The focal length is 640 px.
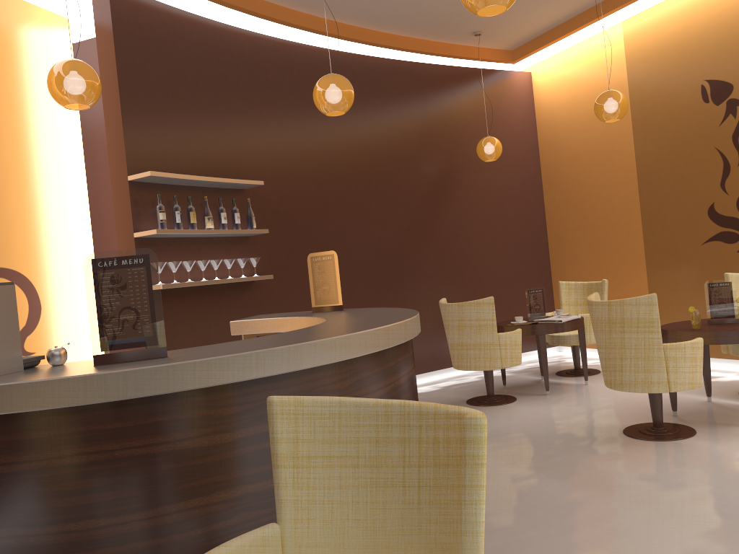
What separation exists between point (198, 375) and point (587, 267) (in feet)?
22.1

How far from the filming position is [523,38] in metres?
7.83

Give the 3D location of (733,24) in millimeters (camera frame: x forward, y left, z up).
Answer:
(6116, -3479, 2410)

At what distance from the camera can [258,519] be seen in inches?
91.6

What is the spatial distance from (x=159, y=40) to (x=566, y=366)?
18.3 ft

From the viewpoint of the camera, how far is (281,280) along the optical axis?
20.7 ft

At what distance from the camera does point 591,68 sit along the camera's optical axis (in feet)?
25.2

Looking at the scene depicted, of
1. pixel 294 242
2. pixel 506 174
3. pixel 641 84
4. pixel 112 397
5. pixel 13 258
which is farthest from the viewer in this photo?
pixel 506 174

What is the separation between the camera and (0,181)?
4799mm

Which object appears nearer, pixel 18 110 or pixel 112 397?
pixel 112 397

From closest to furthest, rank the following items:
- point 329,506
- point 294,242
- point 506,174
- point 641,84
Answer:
point 329,506 → point 294,242 → point 641,84 → point 506,174

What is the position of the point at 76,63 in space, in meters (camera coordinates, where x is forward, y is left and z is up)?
(3.73, 1.70, 1.25)

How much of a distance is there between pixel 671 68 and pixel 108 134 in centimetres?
561

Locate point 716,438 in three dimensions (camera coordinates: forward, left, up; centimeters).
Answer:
(429, -233, -108)

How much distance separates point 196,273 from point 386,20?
345cm

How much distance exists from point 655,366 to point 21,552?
3714 millimetres

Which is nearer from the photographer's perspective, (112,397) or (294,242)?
(112,397)

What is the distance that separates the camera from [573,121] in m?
8.01

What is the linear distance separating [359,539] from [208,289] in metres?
4.14

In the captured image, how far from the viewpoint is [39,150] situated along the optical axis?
16.9ft

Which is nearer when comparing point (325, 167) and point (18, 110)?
point (18, 110)

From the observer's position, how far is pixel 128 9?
5.13 metres

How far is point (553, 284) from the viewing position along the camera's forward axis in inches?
338
